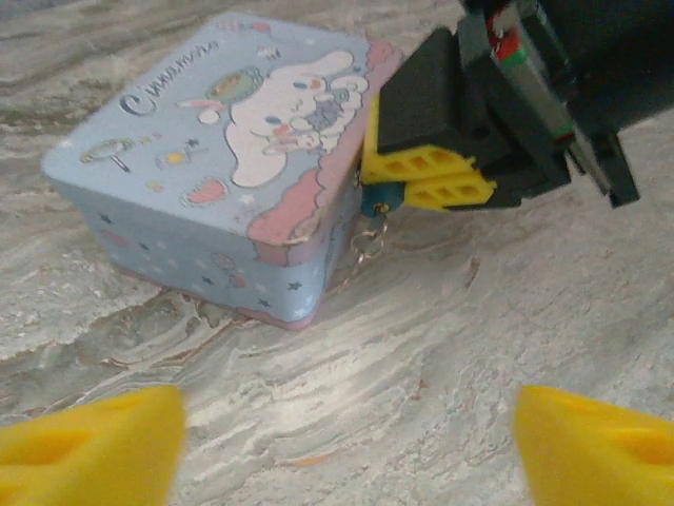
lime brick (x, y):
lime brick not visible
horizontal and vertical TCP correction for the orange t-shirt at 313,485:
can't see any orange t-shirt
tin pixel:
211,158
